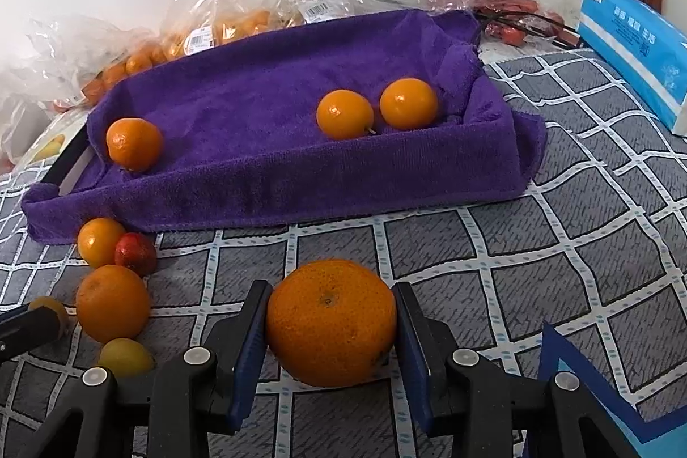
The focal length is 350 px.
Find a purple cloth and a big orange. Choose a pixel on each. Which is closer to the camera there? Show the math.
Purple cloth: at (228, 88), depth ≈ 30.8 cm
Big orange: at (332, 313), depth ≈ 9.4 cm
Depths: 9.4 < 30.8
Closer to the camera: big orange
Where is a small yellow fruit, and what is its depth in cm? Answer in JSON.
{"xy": [124, 356], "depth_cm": 12.0}
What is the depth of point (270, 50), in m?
0.31
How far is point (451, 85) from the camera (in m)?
0.19
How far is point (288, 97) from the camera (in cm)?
26.3
